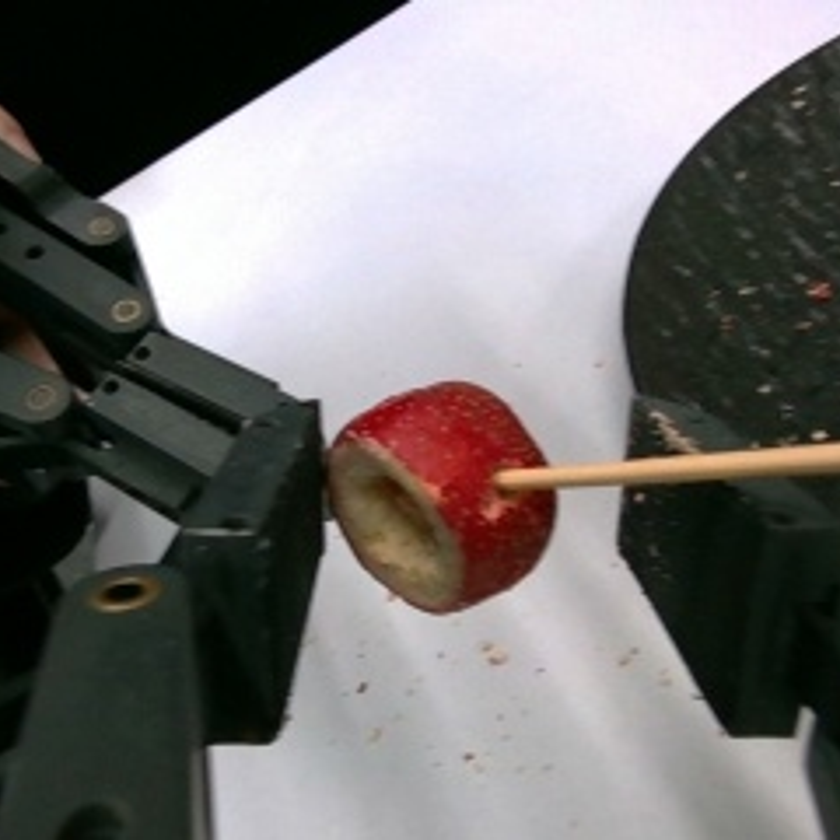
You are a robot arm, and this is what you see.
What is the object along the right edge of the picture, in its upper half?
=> A round black plate-like object
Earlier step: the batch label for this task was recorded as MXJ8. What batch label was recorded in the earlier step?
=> The batch label recorded was MXJ8.
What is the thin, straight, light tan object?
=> A wooden stick
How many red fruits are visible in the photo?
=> One
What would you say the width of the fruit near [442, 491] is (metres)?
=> Probably around 0.026 meters.
